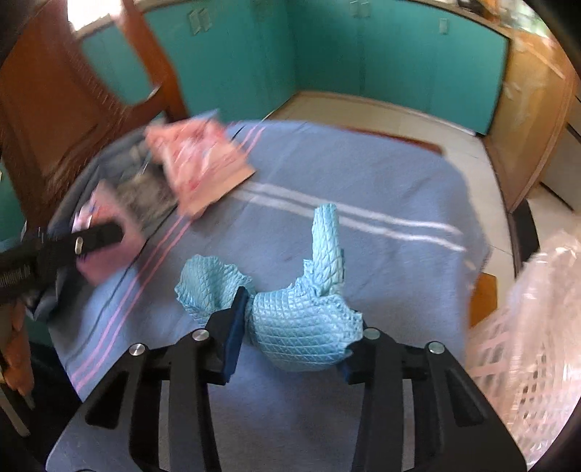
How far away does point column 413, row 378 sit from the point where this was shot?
roughly 6.2 cm
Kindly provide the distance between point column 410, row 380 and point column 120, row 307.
roughly 23.3 cm
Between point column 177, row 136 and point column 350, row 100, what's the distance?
roughly 132.5 cm
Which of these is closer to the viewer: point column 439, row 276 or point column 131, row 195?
point column 439, row 276
